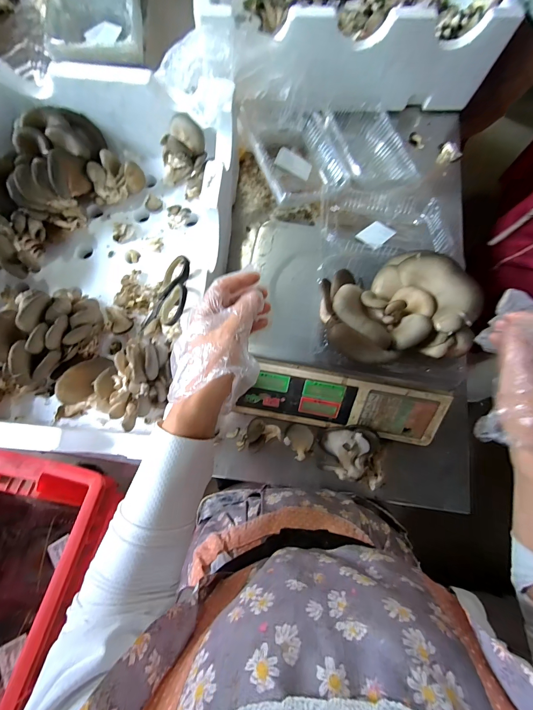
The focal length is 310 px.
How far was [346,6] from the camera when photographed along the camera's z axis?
73.9 centimetres

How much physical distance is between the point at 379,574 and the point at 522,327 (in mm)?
252

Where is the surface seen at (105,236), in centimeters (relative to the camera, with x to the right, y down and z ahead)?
(-29.7, -22.0, 57.5)

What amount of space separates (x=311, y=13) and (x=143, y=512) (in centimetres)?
79.0

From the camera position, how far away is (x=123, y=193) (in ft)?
1.903

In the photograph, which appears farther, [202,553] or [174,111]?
[174,111]

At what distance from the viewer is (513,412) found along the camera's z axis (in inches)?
10.70

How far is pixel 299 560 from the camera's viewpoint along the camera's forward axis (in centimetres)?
28.3

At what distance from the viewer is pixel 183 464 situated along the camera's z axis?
27.8 cm

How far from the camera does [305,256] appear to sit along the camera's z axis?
47.5 centimetres

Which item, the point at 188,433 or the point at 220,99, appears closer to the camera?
the point at 188,433

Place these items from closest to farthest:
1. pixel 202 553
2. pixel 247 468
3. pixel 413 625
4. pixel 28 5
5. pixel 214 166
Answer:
1. pixel 413 625
2. pixel 202 553
3. pixel 214 166
4. pixel 247 468
5. pixel 28 5

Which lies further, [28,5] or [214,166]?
[28,5]

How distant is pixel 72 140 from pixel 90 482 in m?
0.557

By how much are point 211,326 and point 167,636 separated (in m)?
0.232

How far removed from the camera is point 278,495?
439 mm

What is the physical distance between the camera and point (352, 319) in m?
0.344

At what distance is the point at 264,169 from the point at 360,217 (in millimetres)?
218

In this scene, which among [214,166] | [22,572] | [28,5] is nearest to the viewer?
[214,166]

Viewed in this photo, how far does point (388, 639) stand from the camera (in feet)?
0.625

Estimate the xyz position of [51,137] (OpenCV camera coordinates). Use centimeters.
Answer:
(-36.0, -36.4, 52.1)

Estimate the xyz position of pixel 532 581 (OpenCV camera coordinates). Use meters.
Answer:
(0.241, 0.205, 0.281)

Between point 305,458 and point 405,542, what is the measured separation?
179mm
